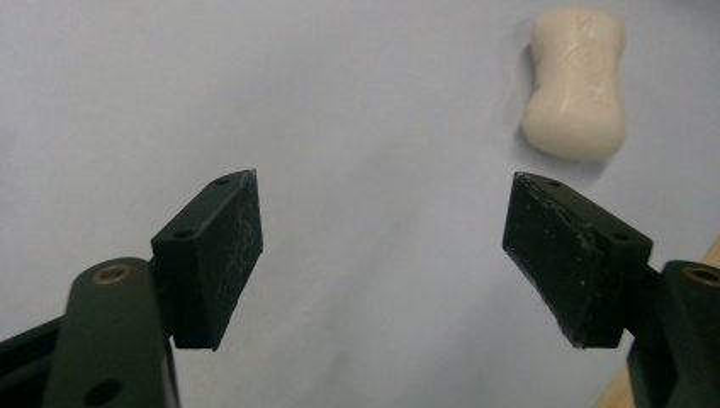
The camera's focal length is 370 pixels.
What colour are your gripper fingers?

Black

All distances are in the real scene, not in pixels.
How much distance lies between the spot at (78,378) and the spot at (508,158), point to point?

8.0 in

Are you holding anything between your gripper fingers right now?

No, the gripper is open and there is nothing between the fingers.

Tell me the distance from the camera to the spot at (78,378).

2.0 in

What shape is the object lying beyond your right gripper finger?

It is a rounded bar that narrows in the middle, a bit like an hourglass.

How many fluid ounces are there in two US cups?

There are 16 US fluid ounces in two US cups.

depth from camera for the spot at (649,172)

8.1 in

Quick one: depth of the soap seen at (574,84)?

7.3 in

